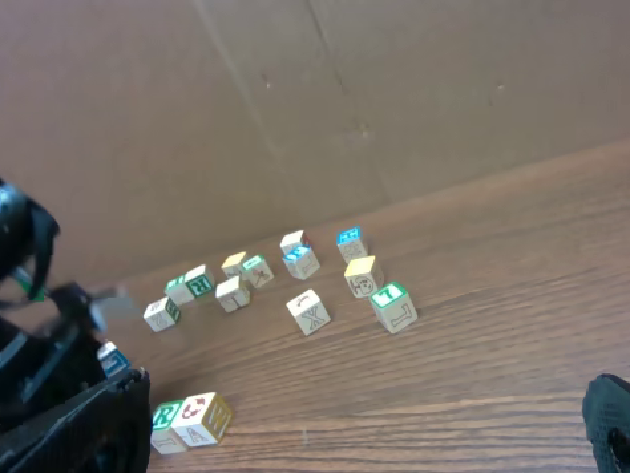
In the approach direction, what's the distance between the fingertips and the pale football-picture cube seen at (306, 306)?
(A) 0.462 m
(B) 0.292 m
B
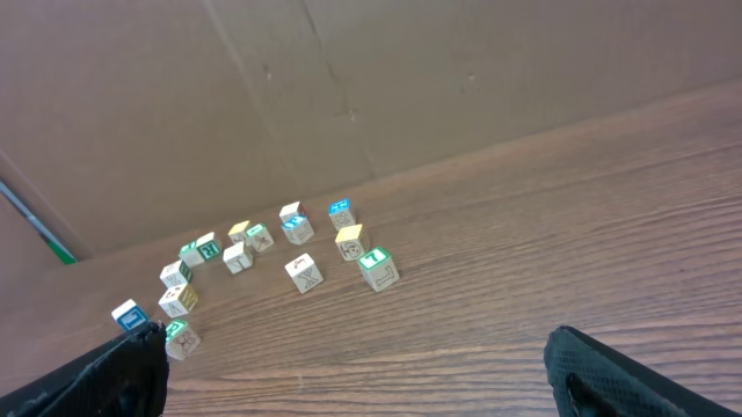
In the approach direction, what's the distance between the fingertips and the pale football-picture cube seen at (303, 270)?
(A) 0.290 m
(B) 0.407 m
A
